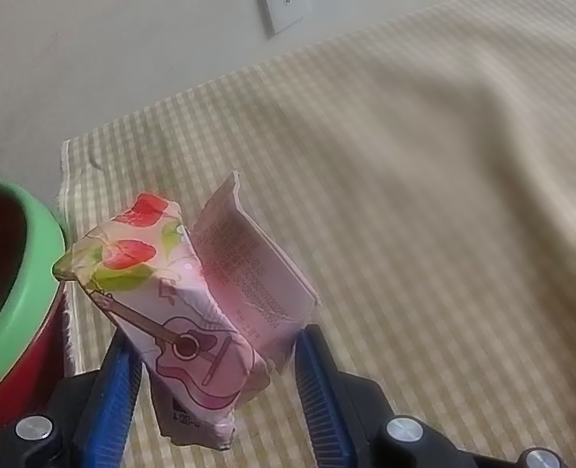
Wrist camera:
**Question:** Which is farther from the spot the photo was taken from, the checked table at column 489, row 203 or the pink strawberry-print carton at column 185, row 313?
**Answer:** The checked table

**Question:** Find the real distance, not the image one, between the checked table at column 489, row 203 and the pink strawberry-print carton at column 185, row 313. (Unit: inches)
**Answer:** 8.9 inches

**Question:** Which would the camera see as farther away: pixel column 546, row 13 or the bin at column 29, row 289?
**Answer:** Pixel column 546, row 13

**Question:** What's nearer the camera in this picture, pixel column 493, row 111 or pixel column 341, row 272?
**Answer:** Pixel column 341, row 272

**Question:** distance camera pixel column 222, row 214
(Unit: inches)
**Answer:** 4.8 inches

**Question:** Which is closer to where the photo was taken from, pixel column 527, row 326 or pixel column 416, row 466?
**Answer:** Pixel column 416, row 466

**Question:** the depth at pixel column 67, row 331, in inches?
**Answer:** 10.8 inches

